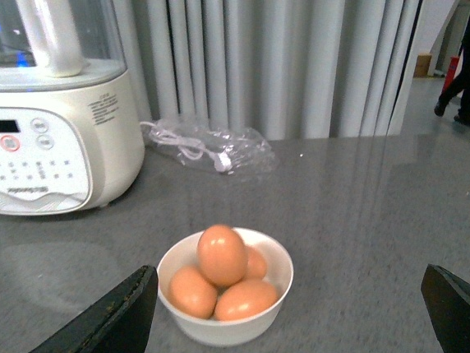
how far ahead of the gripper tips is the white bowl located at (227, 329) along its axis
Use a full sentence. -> In the pointing direction, the distance still to close between the jaws and the white bowl located at (227, 329) is 0.086 metres.
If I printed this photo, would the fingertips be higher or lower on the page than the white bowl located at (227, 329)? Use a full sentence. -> The fingertips are higher in the photo.
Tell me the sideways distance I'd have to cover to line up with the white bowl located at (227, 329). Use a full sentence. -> To be in line with the white bowl located at (227, 329), the fingertips should slide 0.030 metres to the left.
